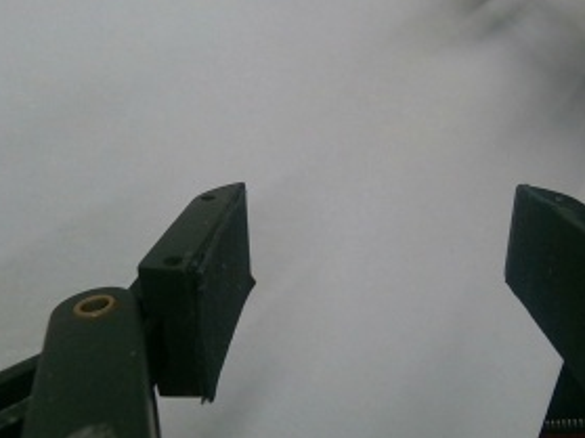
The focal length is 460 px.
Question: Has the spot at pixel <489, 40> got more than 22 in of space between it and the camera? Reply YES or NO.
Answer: NO

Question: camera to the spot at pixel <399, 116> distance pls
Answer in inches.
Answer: Approximately 9.4 in

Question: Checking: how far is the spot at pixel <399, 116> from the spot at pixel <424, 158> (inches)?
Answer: Approximately 1.1 in

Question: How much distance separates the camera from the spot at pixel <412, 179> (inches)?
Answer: Approximately 8.7 in

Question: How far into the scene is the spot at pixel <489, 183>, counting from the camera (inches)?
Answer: Approximately 9.3 in

